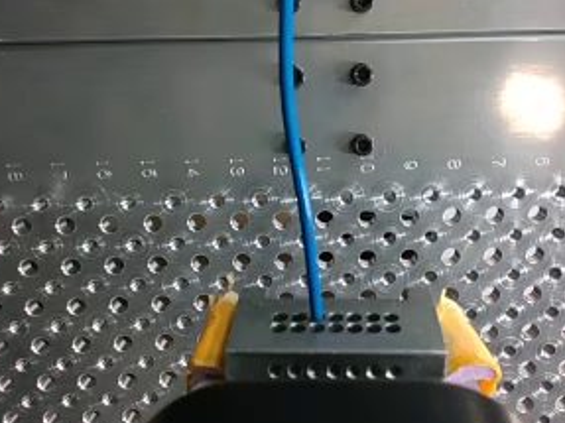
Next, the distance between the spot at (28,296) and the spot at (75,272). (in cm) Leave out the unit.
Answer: 2.5
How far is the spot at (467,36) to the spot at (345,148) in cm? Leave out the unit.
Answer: 7.1
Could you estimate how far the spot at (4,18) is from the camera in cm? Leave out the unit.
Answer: 26.5
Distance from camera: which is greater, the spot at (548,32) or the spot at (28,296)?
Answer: spot at (28,296)
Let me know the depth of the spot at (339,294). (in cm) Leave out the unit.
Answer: 28.6
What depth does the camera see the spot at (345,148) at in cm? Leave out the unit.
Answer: 26.9
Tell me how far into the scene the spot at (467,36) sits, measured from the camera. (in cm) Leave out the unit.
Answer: 25.6
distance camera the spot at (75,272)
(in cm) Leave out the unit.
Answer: 29.1
